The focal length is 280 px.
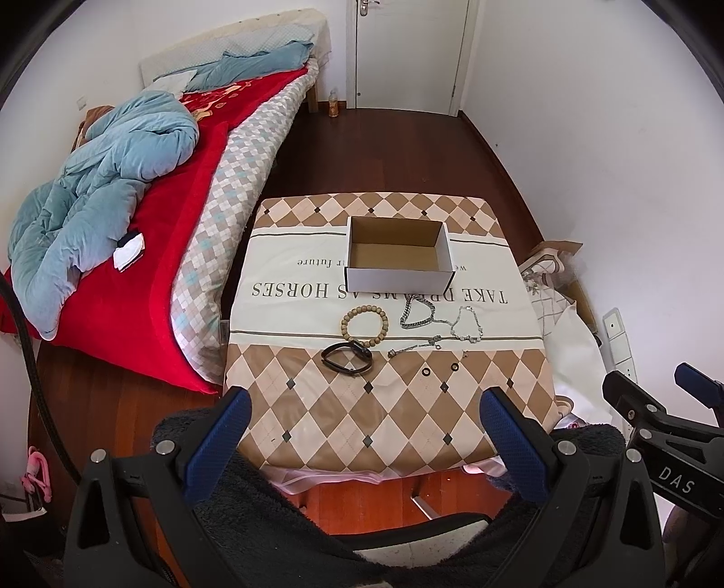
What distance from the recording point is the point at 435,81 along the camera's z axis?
1621 mm

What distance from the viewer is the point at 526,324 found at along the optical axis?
47.1 cm

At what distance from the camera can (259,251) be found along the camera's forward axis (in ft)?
1.75

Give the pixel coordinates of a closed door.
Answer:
[407,50]

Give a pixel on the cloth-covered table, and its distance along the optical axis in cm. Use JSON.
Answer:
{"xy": [344, 416], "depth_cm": 38.9}

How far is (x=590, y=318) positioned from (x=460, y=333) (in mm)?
718

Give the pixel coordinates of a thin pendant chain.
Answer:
(414,346)

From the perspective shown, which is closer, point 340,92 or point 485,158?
point 485,158

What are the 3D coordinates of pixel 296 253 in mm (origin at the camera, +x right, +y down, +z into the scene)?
(-136, -107, 535)

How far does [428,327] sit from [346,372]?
158 millimetres

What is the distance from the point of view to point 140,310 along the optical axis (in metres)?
0.42

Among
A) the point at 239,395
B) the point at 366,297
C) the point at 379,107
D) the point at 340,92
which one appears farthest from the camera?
the point at 379,107

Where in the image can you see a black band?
[347, 358]

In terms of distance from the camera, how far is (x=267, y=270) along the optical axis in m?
0.51

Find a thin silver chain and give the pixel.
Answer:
(469, 324)

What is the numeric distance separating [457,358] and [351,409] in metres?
0.19

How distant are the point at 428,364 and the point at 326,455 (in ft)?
0.70

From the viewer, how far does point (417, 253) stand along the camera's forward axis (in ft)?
1.77

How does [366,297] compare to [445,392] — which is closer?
[445,392]

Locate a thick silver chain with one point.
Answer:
(416,312)

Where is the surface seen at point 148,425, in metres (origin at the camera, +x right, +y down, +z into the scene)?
(-0.818, 0.450, 0.742)

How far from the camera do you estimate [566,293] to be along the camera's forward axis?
0.86m

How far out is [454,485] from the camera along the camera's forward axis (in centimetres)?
69.7
